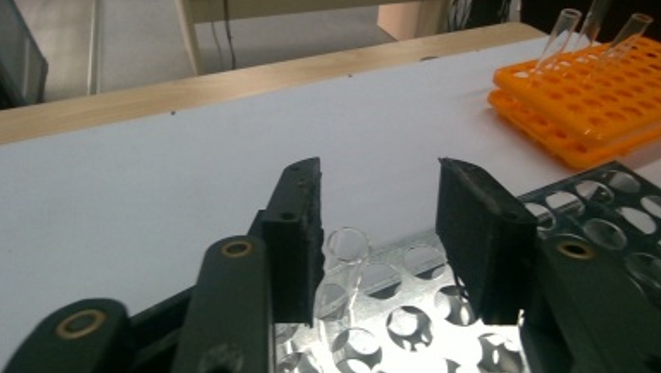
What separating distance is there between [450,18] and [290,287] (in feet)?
6.19

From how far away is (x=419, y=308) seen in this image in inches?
5.92

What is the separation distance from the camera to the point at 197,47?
4.976 feet

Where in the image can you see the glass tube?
(346, 251)

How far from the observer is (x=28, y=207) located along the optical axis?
28.1 centimetres

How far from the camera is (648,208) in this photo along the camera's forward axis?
0.19 m

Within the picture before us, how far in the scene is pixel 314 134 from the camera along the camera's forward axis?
35.5 centimetres

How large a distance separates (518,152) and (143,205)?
0.33 m

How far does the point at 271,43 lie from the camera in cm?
210.4

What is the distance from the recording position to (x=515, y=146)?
1.151 feet

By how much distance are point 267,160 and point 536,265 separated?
274 millimetres

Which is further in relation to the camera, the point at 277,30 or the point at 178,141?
the point at 277,30

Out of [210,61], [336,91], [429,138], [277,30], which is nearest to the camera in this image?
[429,138]

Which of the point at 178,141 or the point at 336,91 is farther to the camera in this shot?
the point at 336,91

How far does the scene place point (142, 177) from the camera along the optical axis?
12.05 inches

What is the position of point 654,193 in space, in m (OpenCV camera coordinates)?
(0.183, 0.004, 0.203)

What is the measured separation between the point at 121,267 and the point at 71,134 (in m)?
0.17

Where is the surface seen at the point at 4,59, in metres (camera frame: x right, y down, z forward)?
(-1.071, -0.419, 1.254)
